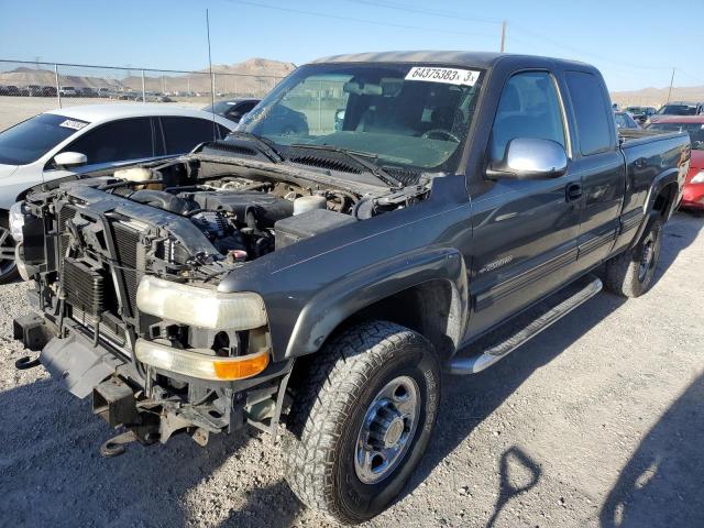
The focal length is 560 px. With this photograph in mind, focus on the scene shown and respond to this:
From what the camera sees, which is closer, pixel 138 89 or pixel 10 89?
pixel 138 89

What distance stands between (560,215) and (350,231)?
1.80 meters

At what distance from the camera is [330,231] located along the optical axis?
2.33 metres

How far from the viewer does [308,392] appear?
7.68 feet

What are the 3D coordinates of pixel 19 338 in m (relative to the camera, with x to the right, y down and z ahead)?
(-1.80, 0.40, 3.06)

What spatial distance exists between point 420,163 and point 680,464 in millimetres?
2175

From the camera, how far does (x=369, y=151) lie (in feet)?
10.5

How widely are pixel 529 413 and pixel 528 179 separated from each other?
1.52 metres

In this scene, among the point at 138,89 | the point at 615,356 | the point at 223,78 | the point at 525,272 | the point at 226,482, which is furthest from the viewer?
the point at 223,78

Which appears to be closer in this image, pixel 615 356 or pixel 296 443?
pixel 296 443

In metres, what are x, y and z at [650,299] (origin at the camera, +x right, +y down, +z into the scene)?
(3.02, 0.36, 5.71)

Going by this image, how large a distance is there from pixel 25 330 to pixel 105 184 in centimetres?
90

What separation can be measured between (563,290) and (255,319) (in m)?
3.69

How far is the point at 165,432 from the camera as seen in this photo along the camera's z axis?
2354mm

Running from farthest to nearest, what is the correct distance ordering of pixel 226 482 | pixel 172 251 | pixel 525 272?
pixel 525 272 > pixel 226 482 > pixel 172 251

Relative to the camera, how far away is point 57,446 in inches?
119

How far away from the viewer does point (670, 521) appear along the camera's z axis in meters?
2.68

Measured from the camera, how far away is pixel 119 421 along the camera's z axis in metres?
2.26

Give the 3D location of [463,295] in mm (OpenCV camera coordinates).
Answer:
(565, 159, 2854)

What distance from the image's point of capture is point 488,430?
10.9 feet

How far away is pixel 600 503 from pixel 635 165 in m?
2.88

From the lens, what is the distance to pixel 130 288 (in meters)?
2.40

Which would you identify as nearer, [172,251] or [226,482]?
[172,251]
